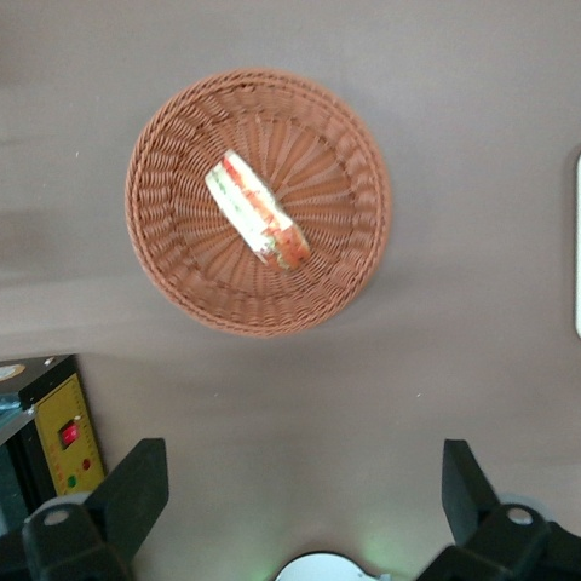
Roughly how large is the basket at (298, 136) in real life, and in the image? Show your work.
Physical size ≈ 29.1 cm
Opposite edges: (258, 69), (258, 335)
Size in the image = 335 - 69 = 266 px
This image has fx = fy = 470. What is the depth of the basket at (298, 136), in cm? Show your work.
Depth = focal length * physical size / size in the image = 470 * 29.1 / 266 = 51.4 cm
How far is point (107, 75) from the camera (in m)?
0.532
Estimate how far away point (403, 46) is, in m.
0.533
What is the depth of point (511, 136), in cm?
56.0
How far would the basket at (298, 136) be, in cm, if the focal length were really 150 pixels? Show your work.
Depth = focal length * physical size / size in the image = 150 * 29.1 / 266 = 16.4 cm
